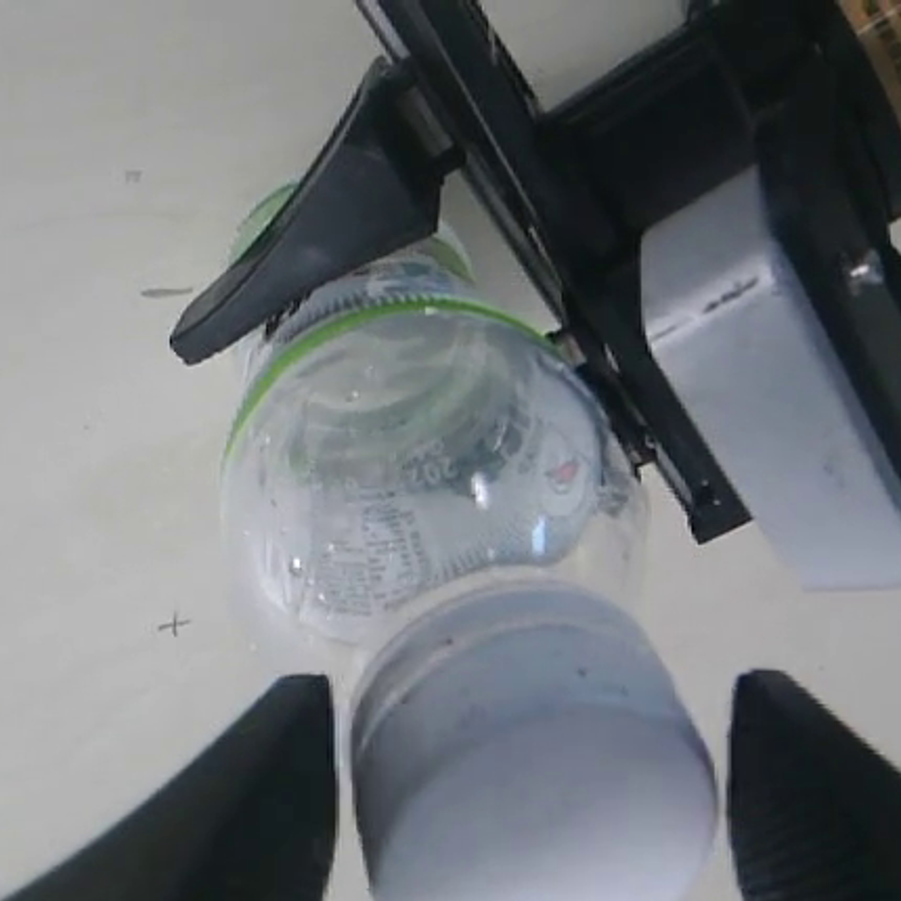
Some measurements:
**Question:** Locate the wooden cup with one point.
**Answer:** There isn't a wooden cup in this view.

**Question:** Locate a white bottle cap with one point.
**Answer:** (539,805)

